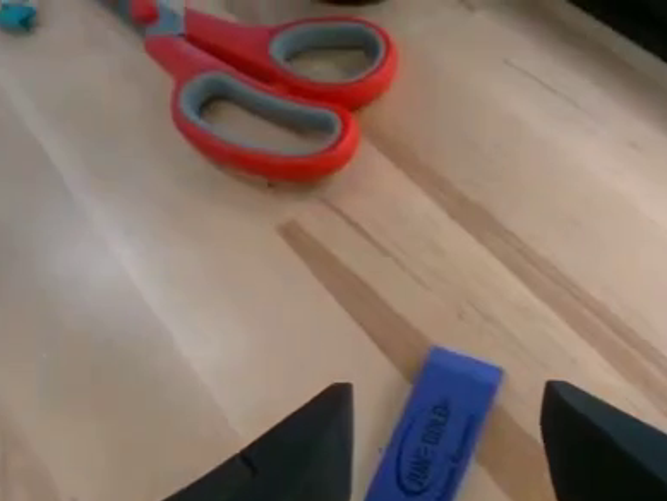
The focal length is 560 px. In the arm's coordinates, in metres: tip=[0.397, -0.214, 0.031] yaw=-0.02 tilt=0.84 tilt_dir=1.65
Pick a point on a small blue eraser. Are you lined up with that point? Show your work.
Small blue eraser: pixel (432, 450)
Spot straight below the gripper: (458, 443)
Offset right in the image ≈ -0.006 m
Offset up in the image ≈ -0.001 m
Image right, in the arm's axes = (cos(yaw), sin(yaw)) = (cos(-0.02), sin(-0.02)) = (1.000, -0.020)
Image up, in the arm's axes = (-sin(yaw), cos(yaw)) = (0.020, 1.000)
Move = offset right × image right + offset up × image up = -0.006 × (1.000, -0.020) + (-0.001) × (0.020, 1.000) = (-0.006, -0.001) m
Target = tip + move = (0.397, -0.214) + (-0.006, -0.001) = (0.391, -0.215) m
Distance to move = √((-0.006)² + (-0.001)²) = 0.006 m
Lined up (within 0.02 m)? 0.006 < 0.02, so yes
